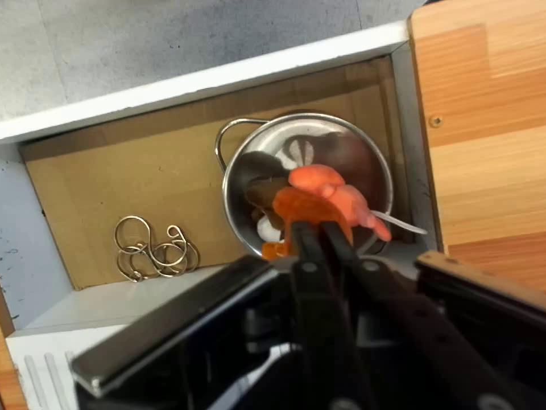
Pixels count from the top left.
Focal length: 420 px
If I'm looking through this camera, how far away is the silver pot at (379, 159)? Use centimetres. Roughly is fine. Around 29 centimetres
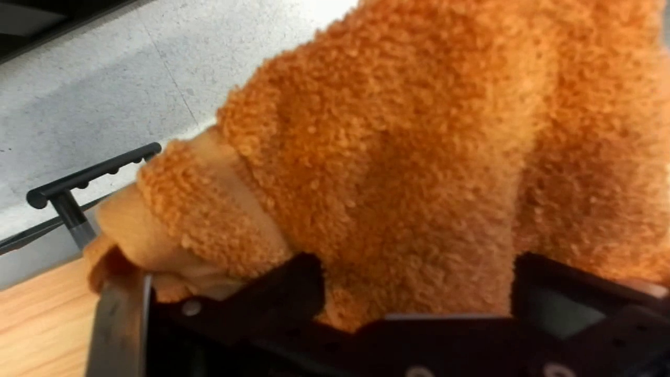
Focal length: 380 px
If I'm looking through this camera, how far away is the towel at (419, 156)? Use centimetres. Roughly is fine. Around 11 centimetres
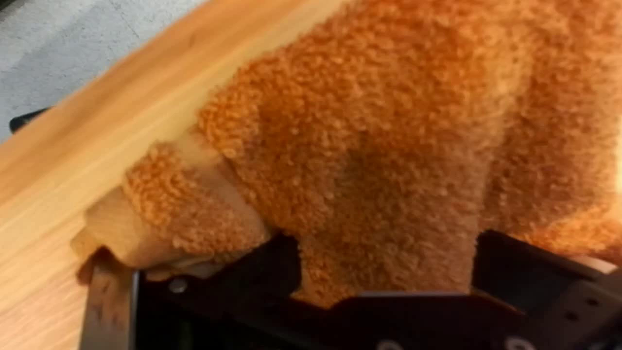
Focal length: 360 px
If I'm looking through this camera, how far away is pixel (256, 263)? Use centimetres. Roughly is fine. Around 11 centimetres
